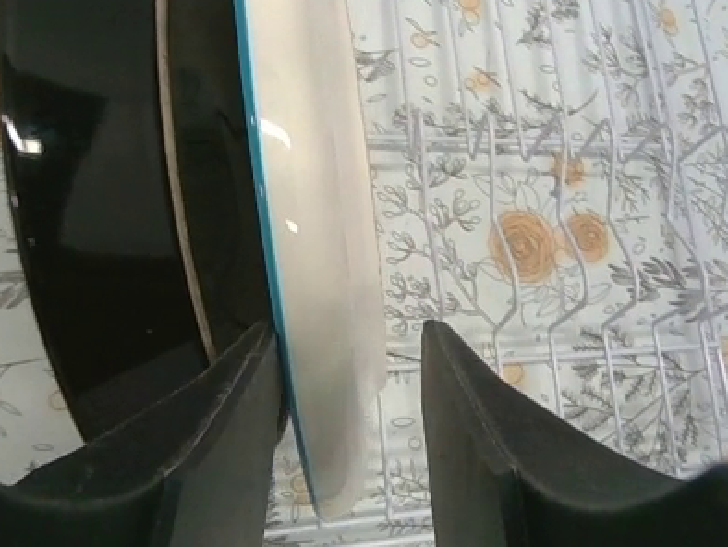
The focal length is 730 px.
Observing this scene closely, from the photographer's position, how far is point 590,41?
1.376ft

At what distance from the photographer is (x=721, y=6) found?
461 millimetres

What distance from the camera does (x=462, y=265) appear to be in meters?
0.36

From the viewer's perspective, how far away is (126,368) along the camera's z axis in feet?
0.47

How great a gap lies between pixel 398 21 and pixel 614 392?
22.3 centimetres

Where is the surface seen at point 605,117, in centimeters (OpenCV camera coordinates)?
(13.8, -8.9, 41.2)

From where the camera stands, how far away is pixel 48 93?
5.05 inches

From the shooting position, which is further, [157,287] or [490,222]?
[490,222]

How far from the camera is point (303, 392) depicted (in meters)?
0.14

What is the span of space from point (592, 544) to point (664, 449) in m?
0.37

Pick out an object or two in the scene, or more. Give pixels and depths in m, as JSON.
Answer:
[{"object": "dark plate", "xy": [80, 165], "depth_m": 0.131}]

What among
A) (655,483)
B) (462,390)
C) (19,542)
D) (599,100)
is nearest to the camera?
(19,542)

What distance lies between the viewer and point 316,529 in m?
0.32

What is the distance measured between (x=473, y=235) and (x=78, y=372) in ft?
0.85

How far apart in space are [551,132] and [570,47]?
57 mm

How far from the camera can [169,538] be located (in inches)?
2.55

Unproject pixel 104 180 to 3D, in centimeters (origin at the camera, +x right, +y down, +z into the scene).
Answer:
(-4.8, -1.7, 13.3)

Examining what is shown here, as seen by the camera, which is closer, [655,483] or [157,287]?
[655,483]
